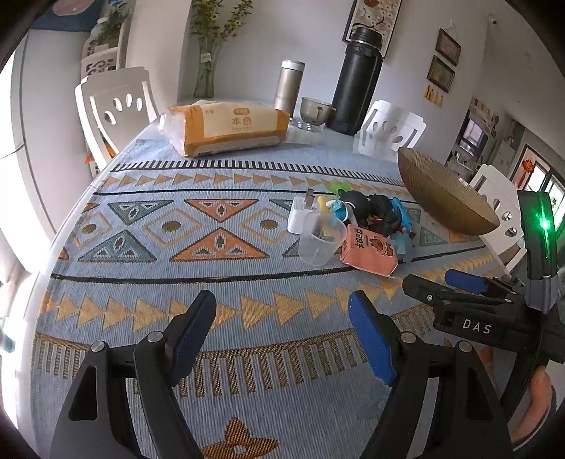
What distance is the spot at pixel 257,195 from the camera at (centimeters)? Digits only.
25.7
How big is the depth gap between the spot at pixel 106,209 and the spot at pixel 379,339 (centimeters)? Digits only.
11.3
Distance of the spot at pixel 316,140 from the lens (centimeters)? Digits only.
48.4
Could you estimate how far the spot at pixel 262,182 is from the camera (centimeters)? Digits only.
28.2
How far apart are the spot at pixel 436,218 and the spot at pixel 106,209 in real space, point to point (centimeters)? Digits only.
47.7
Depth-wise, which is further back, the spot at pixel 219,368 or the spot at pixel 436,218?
spot at pixel 436,218
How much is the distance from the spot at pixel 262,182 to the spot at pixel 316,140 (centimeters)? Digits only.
27.9
